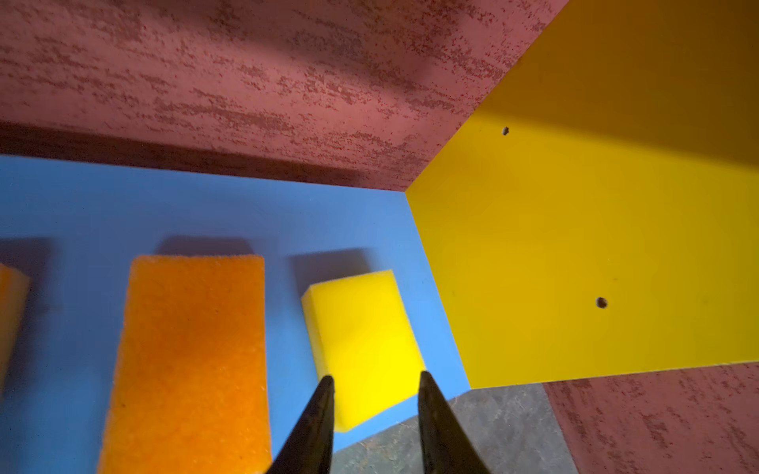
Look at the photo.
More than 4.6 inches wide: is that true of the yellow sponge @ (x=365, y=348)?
no

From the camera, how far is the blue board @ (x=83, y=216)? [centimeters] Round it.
16 centimeters

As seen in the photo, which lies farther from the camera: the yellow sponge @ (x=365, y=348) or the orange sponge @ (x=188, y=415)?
the yellow sponge

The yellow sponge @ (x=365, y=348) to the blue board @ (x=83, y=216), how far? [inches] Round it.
8 inches

